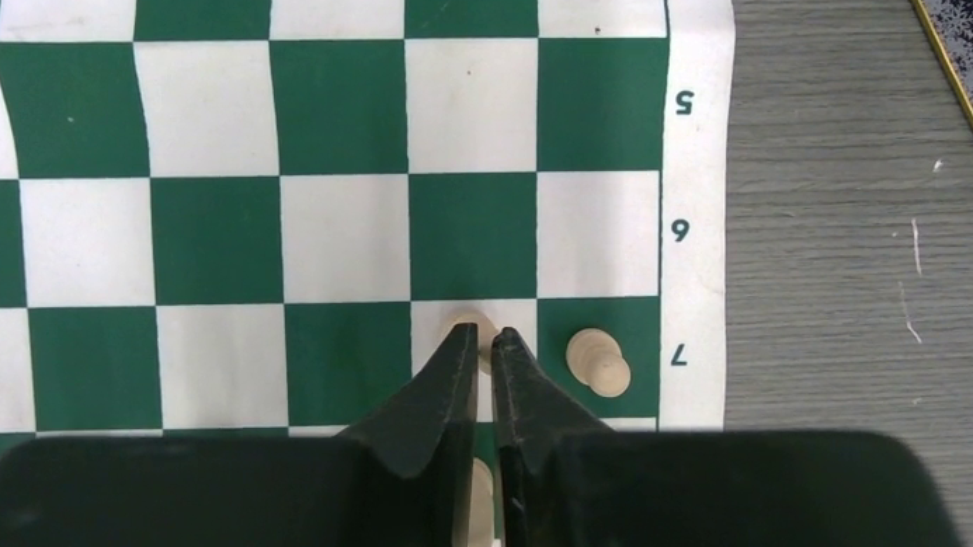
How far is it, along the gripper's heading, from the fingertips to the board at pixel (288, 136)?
5.7 centimeters from the fingertips.
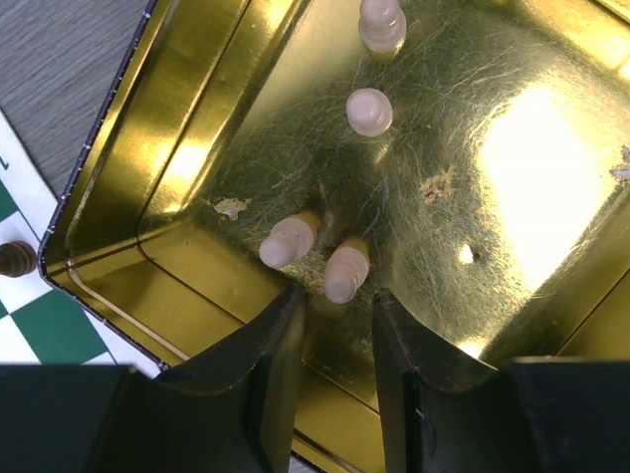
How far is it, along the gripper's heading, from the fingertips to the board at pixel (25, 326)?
1.8 centimeters from the fingertips.
